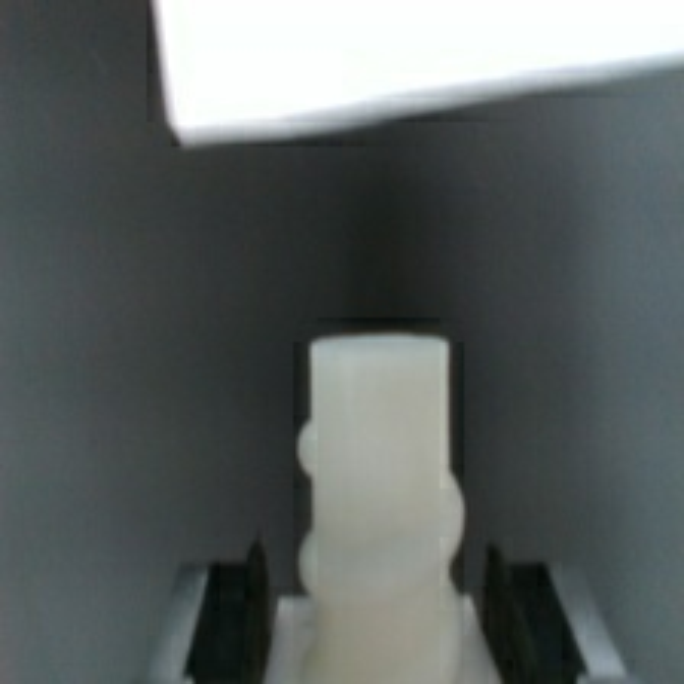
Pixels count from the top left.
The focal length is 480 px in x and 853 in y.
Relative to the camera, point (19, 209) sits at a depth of 10.4 cm.
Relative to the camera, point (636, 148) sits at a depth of 9.4 cm.
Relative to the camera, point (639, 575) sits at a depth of 10.6 cm.
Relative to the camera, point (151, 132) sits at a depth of 10.0 cm.
